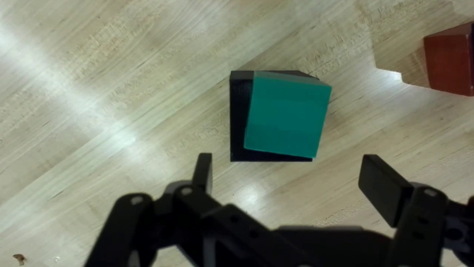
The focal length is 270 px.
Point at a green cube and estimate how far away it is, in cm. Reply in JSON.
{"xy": [290, 96], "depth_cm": 15.5}
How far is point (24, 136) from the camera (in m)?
0.29
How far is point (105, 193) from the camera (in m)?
0.31
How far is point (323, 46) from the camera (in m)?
0.26
